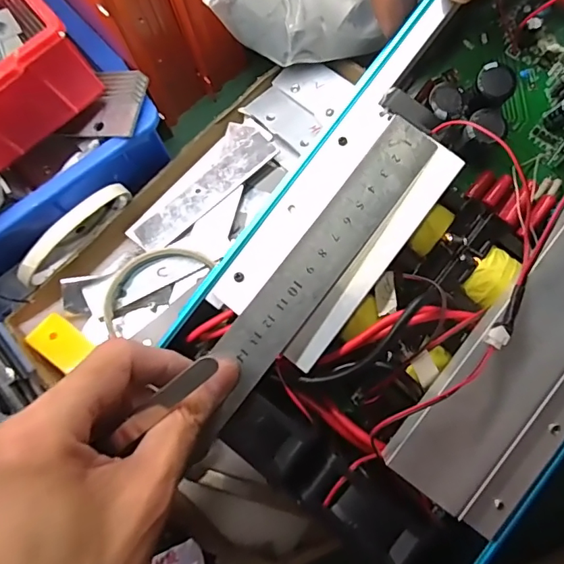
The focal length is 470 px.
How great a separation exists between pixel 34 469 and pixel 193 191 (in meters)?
0.219

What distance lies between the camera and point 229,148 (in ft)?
1.156

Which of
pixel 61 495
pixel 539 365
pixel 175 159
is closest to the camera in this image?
pixel 61 495

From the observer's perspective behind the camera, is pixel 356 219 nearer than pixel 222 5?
Yes

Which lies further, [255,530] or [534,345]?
[255,530]

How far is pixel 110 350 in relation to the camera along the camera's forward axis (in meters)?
0.200

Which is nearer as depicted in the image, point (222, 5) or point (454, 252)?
point (454, 252)

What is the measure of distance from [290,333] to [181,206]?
15.9 cm

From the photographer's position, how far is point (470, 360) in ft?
0.722

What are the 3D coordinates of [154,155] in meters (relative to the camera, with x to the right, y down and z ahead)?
(-0.093, -0.095, 0.343)

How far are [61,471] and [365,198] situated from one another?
0.163 meters

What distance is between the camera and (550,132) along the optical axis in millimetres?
266

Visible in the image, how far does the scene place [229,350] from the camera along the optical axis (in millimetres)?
229

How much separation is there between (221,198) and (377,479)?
20.8cm

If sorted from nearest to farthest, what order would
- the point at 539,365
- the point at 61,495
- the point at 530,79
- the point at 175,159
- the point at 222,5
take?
the point at 61,495, the point at 539,365, the point at 530,79, the point at 222,5, the point at 175,159

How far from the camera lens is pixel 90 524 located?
0.563ft

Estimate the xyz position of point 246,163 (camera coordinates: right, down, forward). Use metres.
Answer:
(-0.026, -0.090, 0.347)

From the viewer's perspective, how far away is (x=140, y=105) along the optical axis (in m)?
0.297

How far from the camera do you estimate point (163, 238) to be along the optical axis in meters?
0.337

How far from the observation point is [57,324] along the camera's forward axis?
12.44 inches

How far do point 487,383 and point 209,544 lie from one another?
0.173 metres

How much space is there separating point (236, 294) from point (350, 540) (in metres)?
0.124

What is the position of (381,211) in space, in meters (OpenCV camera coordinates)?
(0.049, -0.036, 0.225)
